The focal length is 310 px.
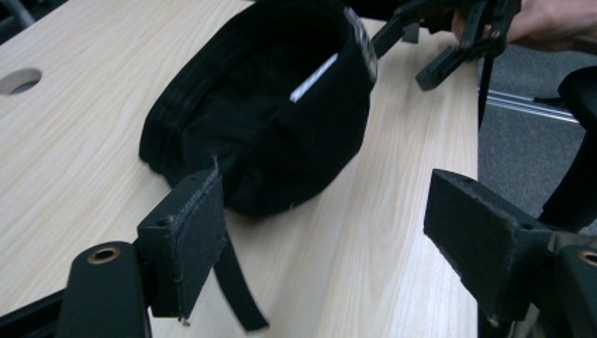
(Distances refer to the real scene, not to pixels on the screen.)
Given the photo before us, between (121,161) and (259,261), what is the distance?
0.171 meters

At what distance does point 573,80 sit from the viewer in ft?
1.089

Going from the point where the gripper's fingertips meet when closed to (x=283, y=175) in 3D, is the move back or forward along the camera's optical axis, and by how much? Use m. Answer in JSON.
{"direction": "forward", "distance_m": 0.080}

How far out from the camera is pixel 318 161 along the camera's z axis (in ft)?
0.634

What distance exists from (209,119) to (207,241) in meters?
0.234

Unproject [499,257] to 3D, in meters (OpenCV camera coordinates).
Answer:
(0.046, 0.020, 0.070)

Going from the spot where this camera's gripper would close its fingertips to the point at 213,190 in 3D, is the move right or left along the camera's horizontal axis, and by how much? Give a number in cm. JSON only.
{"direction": "left", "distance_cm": 3.5}

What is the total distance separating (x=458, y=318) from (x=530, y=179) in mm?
1087

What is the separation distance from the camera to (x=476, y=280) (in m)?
0.077

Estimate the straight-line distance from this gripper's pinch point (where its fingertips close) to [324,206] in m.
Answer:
0.151

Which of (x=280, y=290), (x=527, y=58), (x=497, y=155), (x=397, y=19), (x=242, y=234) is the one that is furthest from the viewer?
(x=527, y=58)

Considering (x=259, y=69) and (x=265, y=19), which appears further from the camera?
(x=259, y=69)

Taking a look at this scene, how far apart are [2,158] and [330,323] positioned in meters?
0.345

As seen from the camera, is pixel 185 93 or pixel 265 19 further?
pixel 185 93

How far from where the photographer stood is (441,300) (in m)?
0.218

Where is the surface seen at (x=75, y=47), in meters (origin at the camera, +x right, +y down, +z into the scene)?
(-0.296, -0.162, 0.402)

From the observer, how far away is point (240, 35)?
0.914 feet

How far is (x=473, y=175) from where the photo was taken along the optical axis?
0.911ft

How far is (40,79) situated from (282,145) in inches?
15.05

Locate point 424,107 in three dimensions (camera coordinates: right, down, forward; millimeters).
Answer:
(135, -66, 327)

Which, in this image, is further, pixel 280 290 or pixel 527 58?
pixel 527 58

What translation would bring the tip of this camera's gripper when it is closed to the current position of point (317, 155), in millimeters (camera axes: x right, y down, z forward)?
(2, -16, 76)

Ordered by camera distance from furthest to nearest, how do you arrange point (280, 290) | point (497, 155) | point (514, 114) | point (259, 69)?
1. point (514, 114)
2. point (497, 155)
3. point (259, 69)
4. point (280, 290)

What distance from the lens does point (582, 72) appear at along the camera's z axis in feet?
1.101

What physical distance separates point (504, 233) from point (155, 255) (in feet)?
0.256

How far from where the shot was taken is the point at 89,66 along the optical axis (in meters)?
0.377

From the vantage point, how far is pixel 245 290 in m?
0.222
